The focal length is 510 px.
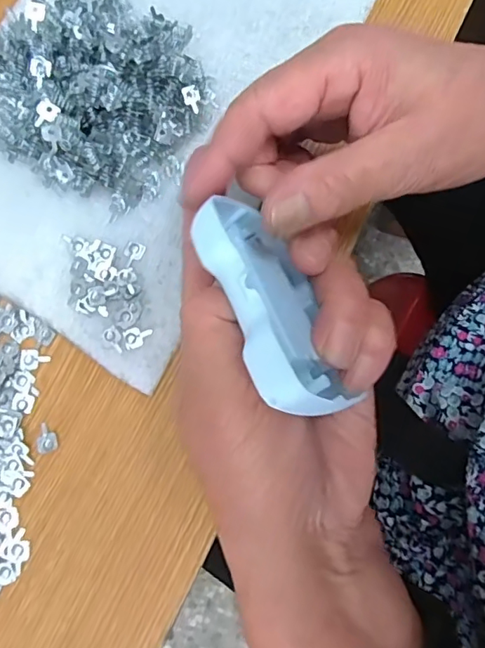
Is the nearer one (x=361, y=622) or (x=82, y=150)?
(x=361, y=622)

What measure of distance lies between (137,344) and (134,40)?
0.548ft

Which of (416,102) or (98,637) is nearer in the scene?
(416,102)

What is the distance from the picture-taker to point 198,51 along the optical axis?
0.910ft

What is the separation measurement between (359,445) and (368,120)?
126 millimetres

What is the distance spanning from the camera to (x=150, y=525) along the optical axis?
0.846ft

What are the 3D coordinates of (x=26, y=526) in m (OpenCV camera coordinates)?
(-0.104, 0.094, 0.259)

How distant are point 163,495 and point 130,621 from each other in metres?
0.06

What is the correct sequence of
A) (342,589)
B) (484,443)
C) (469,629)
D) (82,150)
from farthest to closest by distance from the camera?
(469,629) > (484,443) > (82,150) > (342,589)

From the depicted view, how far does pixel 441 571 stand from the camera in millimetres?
311

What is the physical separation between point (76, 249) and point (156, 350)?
6.8cm

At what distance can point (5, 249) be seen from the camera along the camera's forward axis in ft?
0.86

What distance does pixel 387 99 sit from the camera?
18.1cm

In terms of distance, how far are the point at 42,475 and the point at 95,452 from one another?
28 mm

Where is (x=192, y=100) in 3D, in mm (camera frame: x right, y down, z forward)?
(-27, -120, 261)

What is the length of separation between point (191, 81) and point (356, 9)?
0.11m

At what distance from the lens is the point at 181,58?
268mm

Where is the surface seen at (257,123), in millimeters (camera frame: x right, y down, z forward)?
(5, -74, 182)

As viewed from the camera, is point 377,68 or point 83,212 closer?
point 377,68

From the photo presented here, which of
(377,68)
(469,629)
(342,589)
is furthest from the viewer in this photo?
(469,629)

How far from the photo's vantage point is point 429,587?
1.047 ft

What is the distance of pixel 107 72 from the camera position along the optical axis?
0.25 meters

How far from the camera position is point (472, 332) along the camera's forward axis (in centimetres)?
32.9
